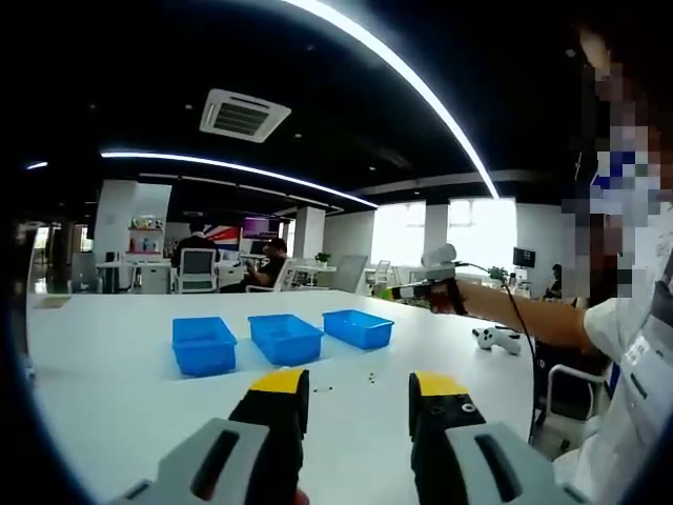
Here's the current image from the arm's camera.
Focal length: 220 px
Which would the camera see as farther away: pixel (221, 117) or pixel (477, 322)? Of pixel (221, 117) and pixel (477, 322), the camera is farther from pixel (221, 117).
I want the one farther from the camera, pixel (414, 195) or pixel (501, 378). Measured from the camera, the farther of pixel (414, 195) and pixel (501, 378) is pixel (414, 195).
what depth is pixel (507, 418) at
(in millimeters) In this image, the depth of pixel (507, 418) is roughly 217 millimeters.
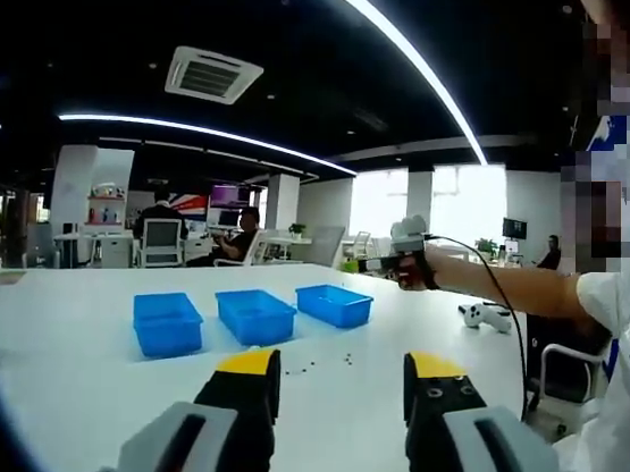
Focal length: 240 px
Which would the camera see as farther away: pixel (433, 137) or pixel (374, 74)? Of pixel (433, 137) and pixel (374, 74), the camera is farther from pixel (433, 137).
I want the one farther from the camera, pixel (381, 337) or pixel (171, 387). Measured from the camera, the farther of pixel (381, 337) and pixel (171, 387) is pixel (381, 337).
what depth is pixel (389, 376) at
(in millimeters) In this image, the depth of pixel (389, 376) is roughly 303 millimeters.
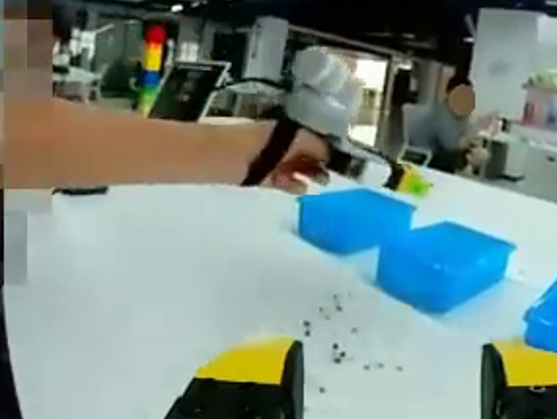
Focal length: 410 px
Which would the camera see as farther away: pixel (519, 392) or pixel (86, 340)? Of pixel (519, 392) and pixel (86, 340), the camera is farther from pixel (86, 340).
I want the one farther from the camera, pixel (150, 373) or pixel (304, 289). Measured from the camera, the farther of pixel (150, 373) and pixel (304, 289) is pixel (304, 289).
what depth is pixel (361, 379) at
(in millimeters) In this image, the depth of pixel (361, 379) is roughly 301 millimeters.
